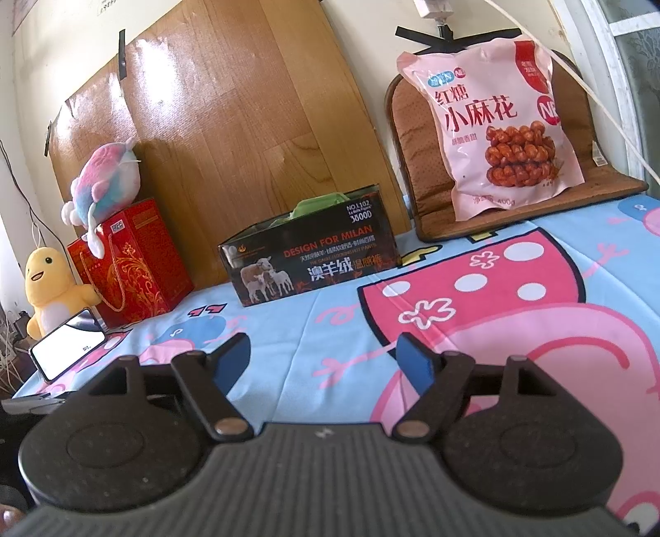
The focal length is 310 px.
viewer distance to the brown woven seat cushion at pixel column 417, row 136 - 40.8 cm.
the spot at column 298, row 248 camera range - 33.3 cm.
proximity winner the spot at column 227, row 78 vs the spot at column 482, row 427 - The spot at column 482, row 427.
